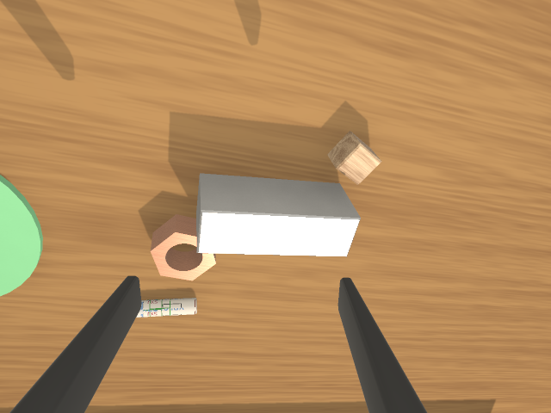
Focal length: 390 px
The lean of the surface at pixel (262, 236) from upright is 90°.
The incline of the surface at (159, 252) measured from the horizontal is 0°.
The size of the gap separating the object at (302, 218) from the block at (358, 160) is 0.009 metres.
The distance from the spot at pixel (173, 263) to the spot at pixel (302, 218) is 0.083 metres.
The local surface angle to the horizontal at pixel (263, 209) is 88°.
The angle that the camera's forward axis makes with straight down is 36°.
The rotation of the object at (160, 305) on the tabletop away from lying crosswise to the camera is 7°.
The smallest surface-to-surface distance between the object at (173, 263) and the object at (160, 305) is 0.029 metres.
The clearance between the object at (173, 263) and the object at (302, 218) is 0.004 metres.
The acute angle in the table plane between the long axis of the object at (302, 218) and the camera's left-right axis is 10°.
